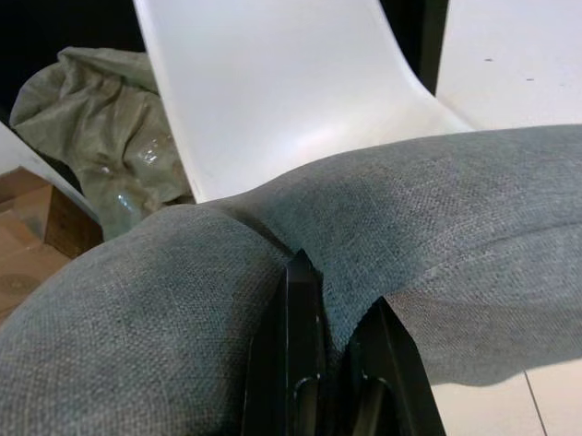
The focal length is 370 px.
Along the viewing direction, how far away is the spot at pixel (483, 161)? Answer in centimeters. Reply in plain English.
Answer:
Roughly 8.8 cm from the viewpoint.
Camera distance of the spot at pixel (421, 262)? Answer in centimeters. Reply in plain English.
Answer:
It's 7.5 cm away.
Estimate the distance between the camera and the spot at pixel (211, 104). Answer in centimeters. Reply in plain English.
Answer:
Close to 49.6 cm.
